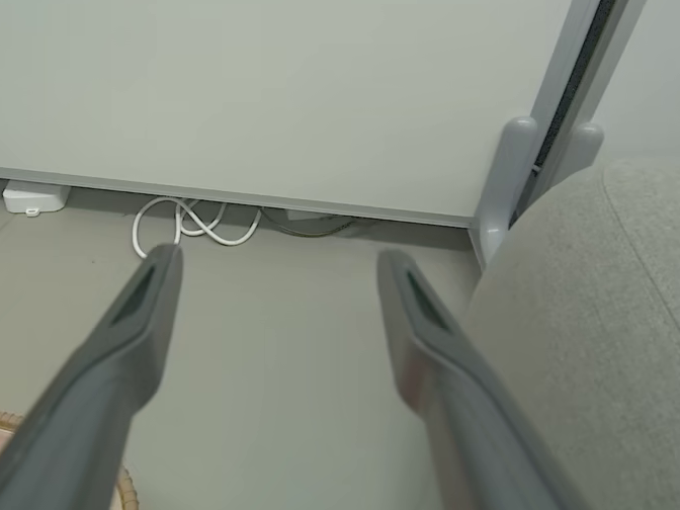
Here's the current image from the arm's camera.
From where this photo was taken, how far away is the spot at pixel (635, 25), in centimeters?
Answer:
55.9 cm
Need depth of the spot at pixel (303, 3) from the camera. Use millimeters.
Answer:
550 mm
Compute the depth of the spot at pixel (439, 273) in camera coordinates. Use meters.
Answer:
0.767 m
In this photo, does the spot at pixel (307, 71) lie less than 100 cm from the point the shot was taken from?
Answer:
yes
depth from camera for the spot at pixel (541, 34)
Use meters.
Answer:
0.569 m
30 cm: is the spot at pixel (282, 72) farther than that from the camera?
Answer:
yes
